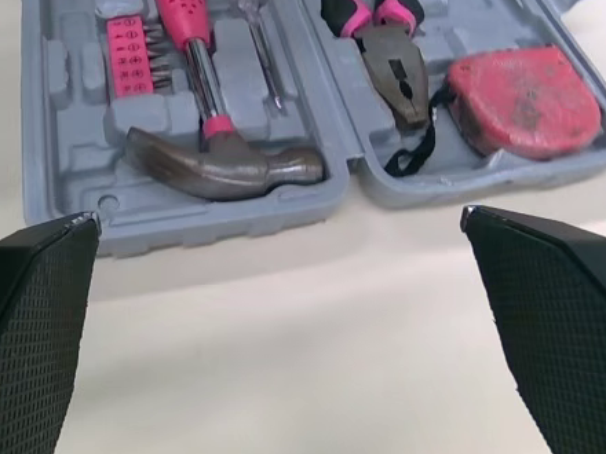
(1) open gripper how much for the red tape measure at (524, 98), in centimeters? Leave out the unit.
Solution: 6.0
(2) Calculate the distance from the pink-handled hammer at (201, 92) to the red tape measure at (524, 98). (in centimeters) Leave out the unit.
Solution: 13.6
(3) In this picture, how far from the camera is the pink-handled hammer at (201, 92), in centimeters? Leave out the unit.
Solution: 23.0
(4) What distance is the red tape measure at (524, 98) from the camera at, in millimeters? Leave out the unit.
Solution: 229
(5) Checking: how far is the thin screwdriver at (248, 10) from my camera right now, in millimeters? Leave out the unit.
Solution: 258
